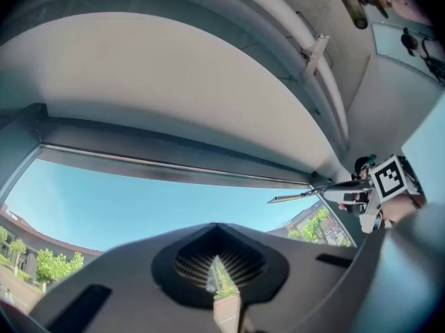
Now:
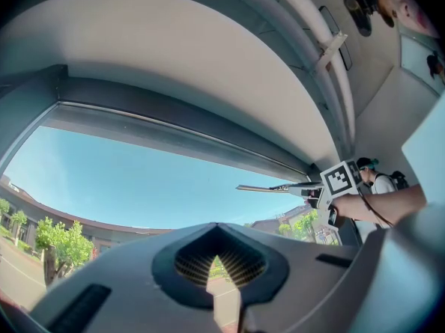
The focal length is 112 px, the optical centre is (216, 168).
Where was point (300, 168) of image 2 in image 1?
[301, 179]
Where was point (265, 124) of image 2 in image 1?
[261, 145]
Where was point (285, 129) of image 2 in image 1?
[282, 145]
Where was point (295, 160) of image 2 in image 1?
[295, 172]
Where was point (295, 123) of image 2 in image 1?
[291, 137]
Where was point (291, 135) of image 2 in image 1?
[289, 149]
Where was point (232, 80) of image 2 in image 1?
[221, 105]
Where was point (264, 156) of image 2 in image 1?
[264, 177]
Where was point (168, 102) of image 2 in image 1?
[152, 138]
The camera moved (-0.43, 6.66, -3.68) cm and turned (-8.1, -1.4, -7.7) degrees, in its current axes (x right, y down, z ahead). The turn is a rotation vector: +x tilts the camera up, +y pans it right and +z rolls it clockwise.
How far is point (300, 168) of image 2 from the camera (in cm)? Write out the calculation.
Match in image 1: (301, 179)
Lens distortion: too large to triangulate
Estimated depth ≈ 78.0 cm
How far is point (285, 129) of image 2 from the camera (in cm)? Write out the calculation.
Match in image 1: (282, 145)
Lens distortion: too large to triangulate
Estimated depth ≈ 51.2 cm
